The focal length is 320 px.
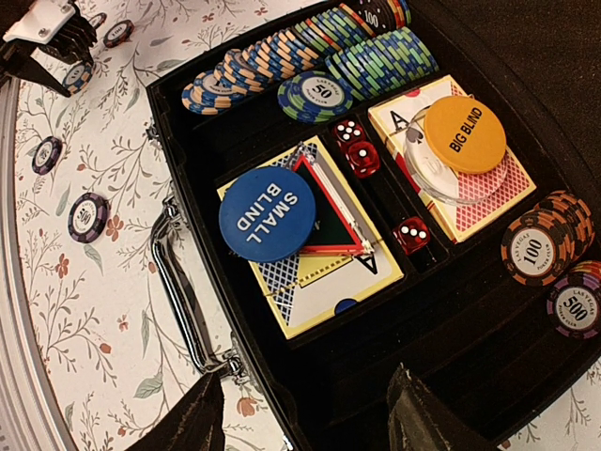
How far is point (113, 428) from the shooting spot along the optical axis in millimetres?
166

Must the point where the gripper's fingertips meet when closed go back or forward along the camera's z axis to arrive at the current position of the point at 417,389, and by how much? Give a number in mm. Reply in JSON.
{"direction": "back", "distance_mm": 18}

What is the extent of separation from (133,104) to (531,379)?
347 millimetres

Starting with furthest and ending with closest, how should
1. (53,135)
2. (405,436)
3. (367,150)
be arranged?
(53,135)
(367,150)
(405,436)

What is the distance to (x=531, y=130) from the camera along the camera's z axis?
0.477 feet

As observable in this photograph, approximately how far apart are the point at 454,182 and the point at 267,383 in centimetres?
13.4

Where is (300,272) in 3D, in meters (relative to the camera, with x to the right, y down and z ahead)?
(-0.001, 0.024, 0.154)

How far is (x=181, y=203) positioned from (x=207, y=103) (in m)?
0.070

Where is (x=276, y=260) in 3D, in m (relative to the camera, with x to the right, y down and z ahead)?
(-0.012, 0.017, 0.145)

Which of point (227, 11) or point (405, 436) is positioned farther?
point (227, 11)

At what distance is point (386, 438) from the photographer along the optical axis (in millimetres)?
137

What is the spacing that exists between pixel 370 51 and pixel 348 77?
2.3 centimetres

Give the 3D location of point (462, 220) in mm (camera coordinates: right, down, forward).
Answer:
(82, -2, 150)

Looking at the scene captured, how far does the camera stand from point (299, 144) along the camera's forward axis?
170 millimetres

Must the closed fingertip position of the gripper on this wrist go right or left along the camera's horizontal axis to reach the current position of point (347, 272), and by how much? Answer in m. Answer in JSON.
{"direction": "right", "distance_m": 0.020}

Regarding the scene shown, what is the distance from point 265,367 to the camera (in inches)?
5.39

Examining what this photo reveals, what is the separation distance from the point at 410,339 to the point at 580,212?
0.376ft

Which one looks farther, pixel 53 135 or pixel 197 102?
pixel 53 135

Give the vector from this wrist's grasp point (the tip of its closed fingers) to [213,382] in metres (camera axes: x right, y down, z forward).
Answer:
(-0.028, -0.005, -0.008)

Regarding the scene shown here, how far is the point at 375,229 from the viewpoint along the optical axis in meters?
0.156

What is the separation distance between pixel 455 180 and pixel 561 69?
0.102 meters

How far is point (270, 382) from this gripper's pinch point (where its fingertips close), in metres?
0.045

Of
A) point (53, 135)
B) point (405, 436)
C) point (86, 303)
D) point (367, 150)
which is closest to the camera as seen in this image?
point (405, 436)

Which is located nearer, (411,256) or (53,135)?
(411,256)

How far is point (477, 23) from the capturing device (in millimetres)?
164

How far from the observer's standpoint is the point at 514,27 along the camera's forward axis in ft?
0.470

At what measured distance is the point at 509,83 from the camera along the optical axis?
0.154 meters
